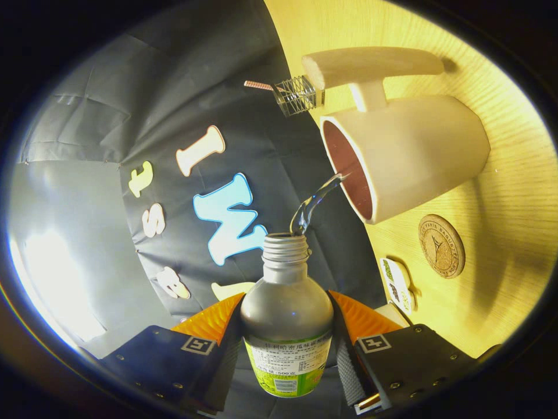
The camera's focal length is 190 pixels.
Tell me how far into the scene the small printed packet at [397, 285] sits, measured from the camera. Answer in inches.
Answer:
11.9 in or so.
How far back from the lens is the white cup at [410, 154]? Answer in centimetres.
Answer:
I'd estimate 7.8 cm.
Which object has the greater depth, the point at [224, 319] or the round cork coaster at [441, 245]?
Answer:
It's the round cork coaster at [441, 245].
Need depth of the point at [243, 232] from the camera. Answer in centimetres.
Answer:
I'd say 71.2 cm.
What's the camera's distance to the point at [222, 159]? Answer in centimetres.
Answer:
74.3 cm or so.
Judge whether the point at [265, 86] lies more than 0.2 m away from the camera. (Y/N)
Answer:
Y
